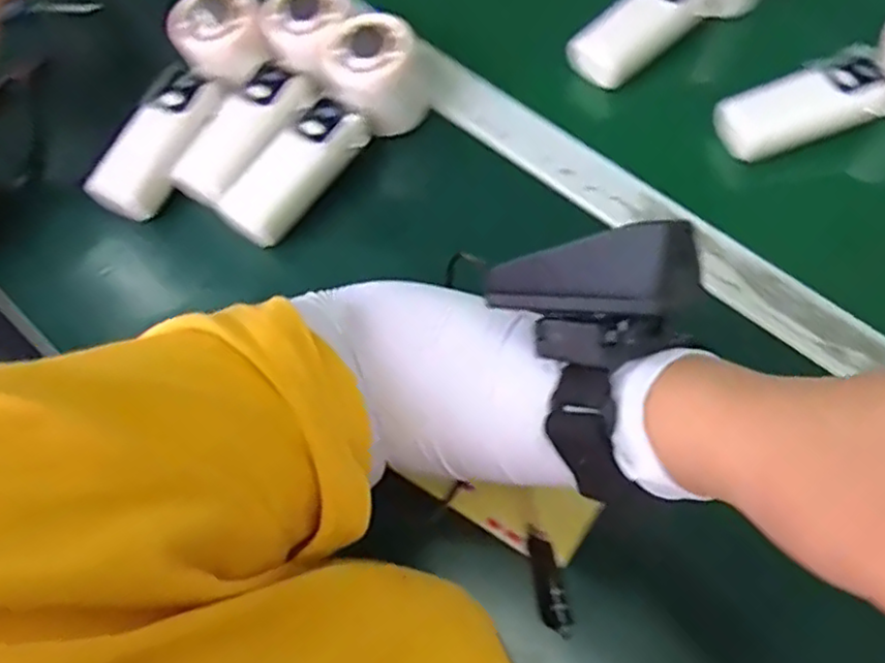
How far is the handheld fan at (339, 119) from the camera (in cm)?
46.8
